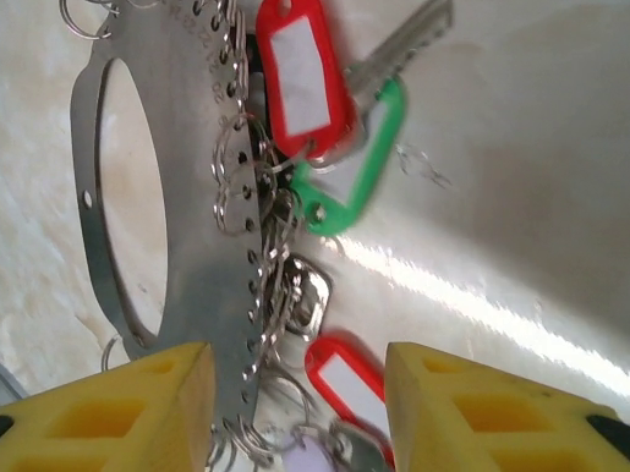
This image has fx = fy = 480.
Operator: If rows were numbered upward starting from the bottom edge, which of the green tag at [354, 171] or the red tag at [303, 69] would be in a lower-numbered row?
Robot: The green tag
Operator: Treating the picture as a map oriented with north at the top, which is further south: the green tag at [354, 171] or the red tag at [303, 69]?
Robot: The green tag
